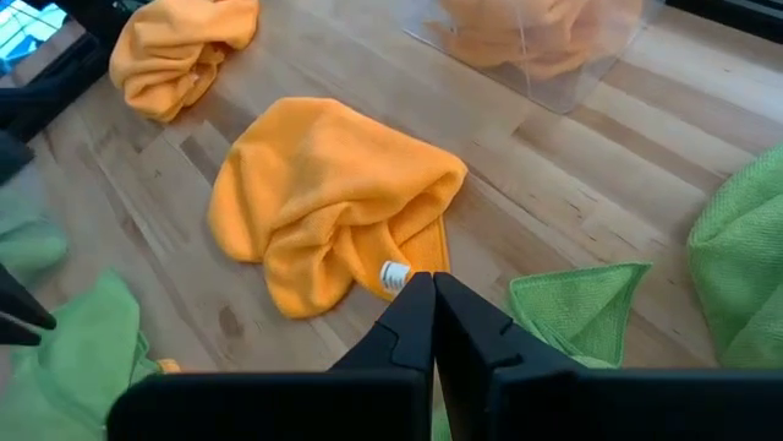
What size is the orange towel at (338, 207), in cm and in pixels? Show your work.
Real size: about 18.4 cm
Edge pixels: (289, 316), (378, 123)
Size in pixels = sqrt((378 - 289)^2 + (316 - 123)^2) = 213 px
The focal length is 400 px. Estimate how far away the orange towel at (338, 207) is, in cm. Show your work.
Distance from the camera = focal length * real size / size in pixels = 400 * 18.4 / 213 = 34.6 cm
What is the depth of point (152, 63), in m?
0.455
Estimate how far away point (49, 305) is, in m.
0.417
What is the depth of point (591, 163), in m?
0.317
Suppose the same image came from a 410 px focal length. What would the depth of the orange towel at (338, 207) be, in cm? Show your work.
Distance from the camera = focal length * real size / size in pixels = 410 * 18.4 / 213 = 35.4 cm
